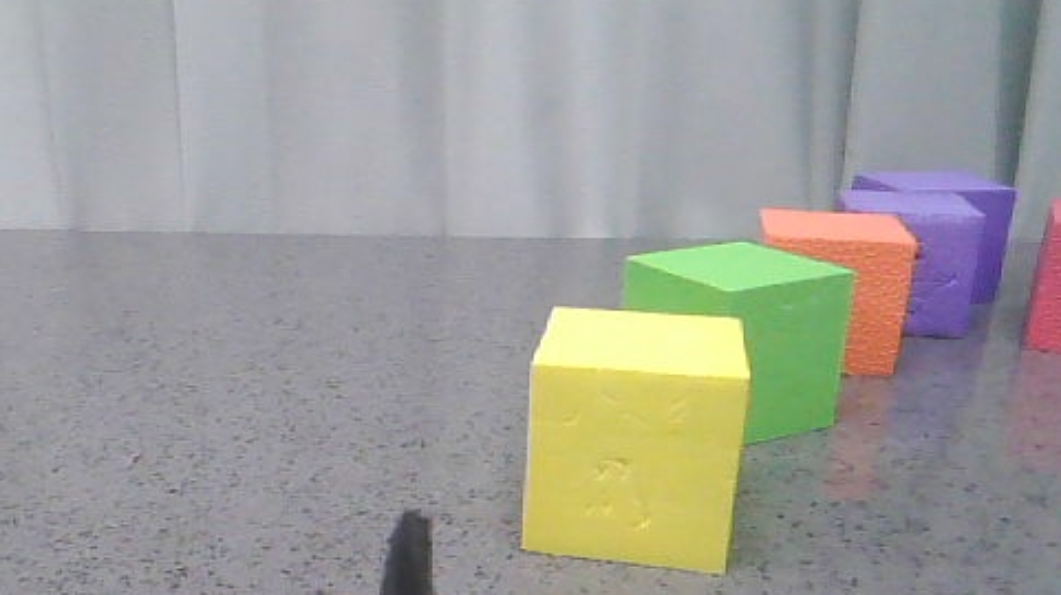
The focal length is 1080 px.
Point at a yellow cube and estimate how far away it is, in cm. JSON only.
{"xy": [638, 393], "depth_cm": 30.5}
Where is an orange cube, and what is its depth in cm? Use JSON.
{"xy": [867, 243], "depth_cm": 45.7}
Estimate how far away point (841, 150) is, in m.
0.712
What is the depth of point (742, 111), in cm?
70.8
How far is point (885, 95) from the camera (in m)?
0.685
